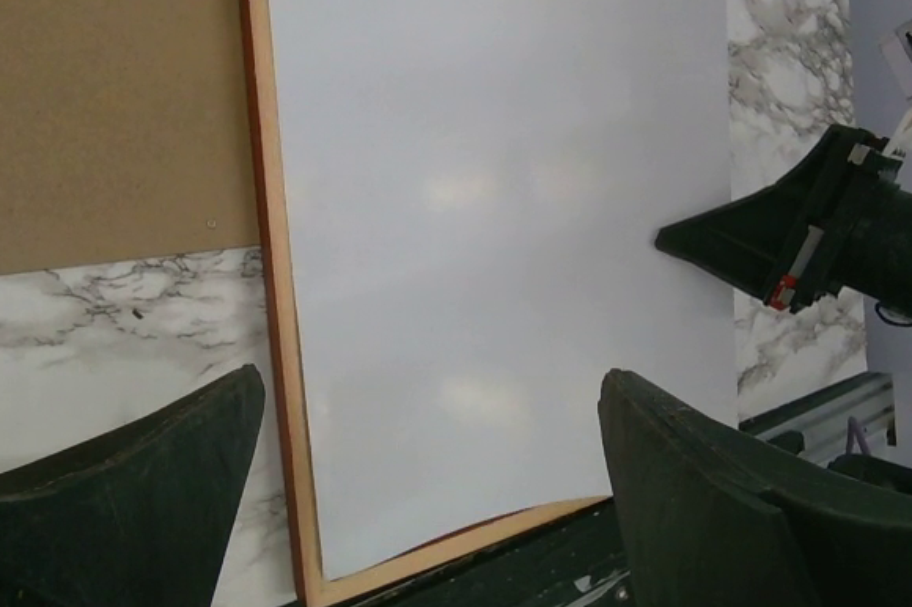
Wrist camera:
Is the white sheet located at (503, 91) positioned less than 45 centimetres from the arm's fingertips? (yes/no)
Yes.

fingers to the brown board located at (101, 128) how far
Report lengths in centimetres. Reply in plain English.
24.7 centimetres from the fingertips.

